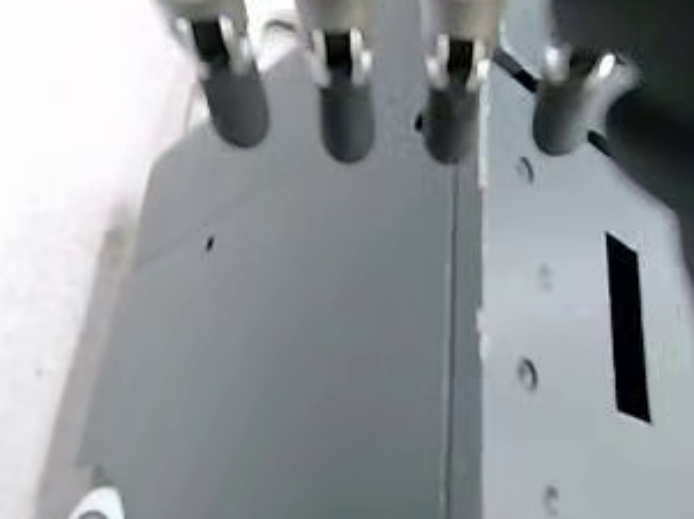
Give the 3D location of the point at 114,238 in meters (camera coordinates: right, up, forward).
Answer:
(-0.206, 0.014, 0.696)

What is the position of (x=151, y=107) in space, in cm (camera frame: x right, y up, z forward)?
(-18.7, 14.3, 77.7)

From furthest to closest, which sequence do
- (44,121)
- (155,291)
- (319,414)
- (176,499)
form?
1. (44,121)
2. (155,291)
3. (176,499)
4. (319,414)

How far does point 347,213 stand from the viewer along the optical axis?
1.234 feet

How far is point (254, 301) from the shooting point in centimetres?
42.0

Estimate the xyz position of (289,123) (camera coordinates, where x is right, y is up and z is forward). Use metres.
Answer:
(-0.033, 0.081, 0.475)

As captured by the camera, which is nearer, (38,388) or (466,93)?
(466,93)

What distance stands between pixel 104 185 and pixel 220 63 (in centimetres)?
59.5

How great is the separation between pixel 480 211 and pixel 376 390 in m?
0.086

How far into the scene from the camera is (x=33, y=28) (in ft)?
2.372

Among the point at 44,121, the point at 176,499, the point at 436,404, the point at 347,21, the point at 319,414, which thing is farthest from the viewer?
the point at 44,121

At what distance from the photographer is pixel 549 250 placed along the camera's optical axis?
0.320 m

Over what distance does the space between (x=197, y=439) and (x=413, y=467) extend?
0.183 metres

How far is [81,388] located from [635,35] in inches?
24.56

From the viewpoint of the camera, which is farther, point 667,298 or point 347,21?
point 667,298

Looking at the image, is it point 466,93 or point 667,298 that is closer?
point 466,93

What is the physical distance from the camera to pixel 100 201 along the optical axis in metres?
0.701

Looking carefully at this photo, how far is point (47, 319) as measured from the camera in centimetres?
62.9

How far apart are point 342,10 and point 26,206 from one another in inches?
22.67

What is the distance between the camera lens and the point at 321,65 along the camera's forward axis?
0.157m

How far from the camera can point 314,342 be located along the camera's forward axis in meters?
0.352

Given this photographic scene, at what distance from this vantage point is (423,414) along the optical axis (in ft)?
0.893

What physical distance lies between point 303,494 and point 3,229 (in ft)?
1.406
